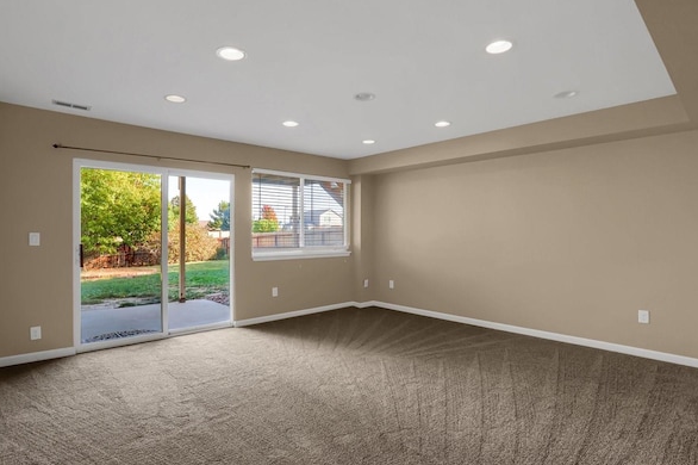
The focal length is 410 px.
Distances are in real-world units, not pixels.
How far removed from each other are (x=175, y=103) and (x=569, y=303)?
463cm

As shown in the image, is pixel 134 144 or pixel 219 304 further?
pixel 219 304

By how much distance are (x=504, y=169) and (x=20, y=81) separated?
197 inches

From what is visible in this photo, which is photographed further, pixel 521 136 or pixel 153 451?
pixel 521 136

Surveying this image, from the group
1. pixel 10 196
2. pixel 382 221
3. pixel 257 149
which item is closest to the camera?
pixel 10 196

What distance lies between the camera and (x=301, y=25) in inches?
91.8

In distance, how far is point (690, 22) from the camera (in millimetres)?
1921

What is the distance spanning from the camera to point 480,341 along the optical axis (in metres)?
4.70

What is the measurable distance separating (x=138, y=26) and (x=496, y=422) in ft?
10.8

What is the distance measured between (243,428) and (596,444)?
2.14 m

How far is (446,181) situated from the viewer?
230 inches

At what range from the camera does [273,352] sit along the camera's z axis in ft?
14.0

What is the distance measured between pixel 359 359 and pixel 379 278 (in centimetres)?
285

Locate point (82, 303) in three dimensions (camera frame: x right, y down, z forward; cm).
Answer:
(-294, 78, 450)

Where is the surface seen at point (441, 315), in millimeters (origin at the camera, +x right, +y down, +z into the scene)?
(1318, 1183, 5914)

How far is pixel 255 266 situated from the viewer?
18.2ft

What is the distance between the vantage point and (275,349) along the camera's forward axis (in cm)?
434

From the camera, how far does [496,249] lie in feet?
17.5

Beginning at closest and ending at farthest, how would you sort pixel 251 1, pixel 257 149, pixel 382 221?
pixel 251 1
pixel 257 149
pixel 382 221

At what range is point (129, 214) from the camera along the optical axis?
4639 mm

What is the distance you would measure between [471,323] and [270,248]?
294 cm

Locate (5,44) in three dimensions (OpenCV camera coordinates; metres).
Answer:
(-2.19, -1.19, 2.57)
